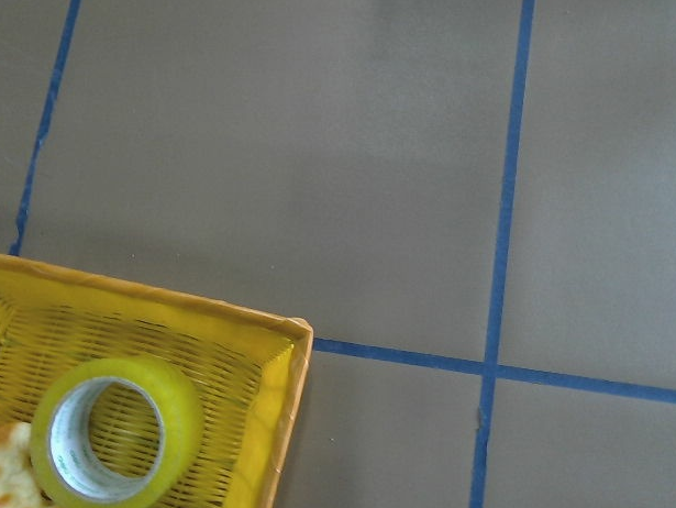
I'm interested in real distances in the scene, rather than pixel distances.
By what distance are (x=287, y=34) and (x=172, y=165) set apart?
0.504 feet

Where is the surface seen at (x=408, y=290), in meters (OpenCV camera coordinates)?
(0.057, 0.030, 0.409)

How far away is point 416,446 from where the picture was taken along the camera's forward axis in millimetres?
391

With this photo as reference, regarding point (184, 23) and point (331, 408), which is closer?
point (331, 408)

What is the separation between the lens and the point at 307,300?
413 millimetres

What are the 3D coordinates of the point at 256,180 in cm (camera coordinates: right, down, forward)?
(-6.9, -6.2, 43.0)

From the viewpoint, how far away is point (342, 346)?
405 mm

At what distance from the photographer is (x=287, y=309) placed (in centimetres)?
41.2

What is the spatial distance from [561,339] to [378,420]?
15.6 cm

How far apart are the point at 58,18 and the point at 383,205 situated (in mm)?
345

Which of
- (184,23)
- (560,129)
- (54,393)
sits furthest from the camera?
(184,23)

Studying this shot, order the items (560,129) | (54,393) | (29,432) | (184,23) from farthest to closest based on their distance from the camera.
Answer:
(184,23)
(560,129)
(29,432)
(54,393)

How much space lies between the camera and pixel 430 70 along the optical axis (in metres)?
0.436

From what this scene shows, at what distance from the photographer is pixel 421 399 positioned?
39.6 cm

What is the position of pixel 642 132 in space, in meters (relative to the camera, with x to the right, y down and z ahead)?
(0.251, -0.100, 0.416)

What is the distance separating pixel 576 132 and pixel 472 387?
22.6 centimetres

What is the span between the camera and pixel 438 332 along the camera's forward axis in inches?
15.86

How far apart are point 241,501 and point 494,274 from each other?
25.5 centimetres

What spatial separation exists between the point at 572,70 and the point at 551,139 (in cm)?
6.4

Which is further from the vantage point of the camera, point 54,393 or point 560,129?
point 560,129

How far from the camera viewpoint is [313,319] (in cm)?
41.0

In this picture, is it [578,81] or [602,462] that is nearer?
[602,462]

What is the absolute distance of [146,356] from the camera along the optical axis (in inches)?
15.61
